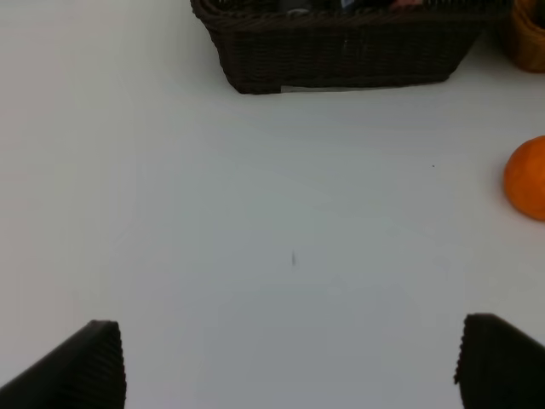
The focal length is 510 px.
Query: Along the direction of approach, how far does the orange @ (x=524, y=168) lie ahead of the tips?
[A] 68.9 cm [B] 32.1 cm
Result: B
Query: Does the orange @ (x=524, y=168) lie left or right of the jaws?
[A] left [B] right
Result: B
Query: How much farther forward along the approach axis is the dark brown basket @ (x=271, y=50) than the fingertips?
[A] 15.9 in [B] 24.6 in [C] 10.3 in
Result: A
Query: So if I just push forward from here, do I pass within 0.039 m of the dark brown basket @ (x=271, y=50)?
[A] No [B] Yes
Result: B
